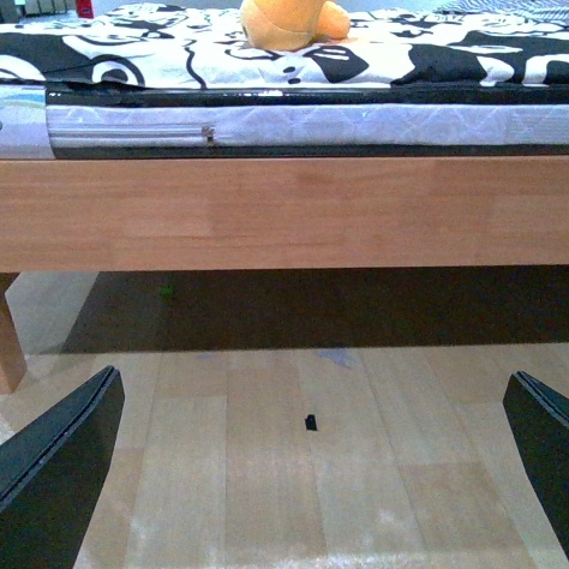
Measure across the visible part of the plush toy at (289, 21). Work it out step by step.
Physical size ≈ 16.4 cm
Edges: (241, 21), (349, 21)
Size in pixels = 349 - 241 = 108 px
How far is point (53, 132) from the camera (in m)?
0.608
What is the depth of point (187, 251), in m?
0.708
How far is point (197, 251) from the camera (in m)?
0.709
